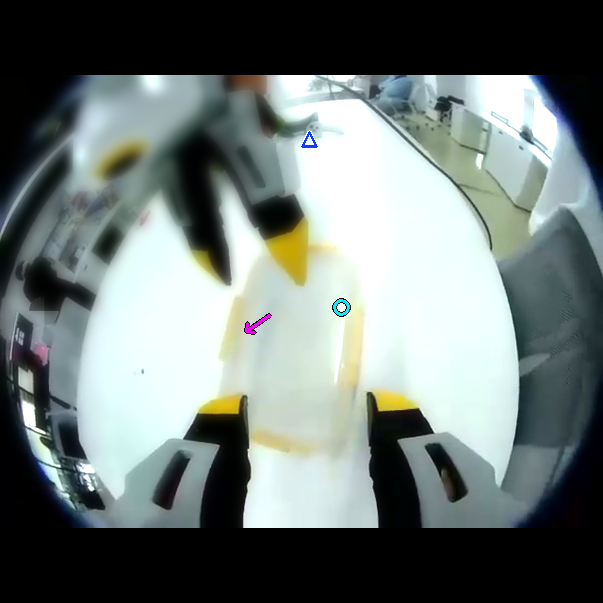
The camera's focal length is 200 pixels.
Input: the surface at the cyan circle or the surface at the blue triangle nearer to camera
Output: The surface at the cyan circle.
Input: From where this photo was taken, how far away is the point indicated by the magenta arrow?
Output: 24.8 centimetres.
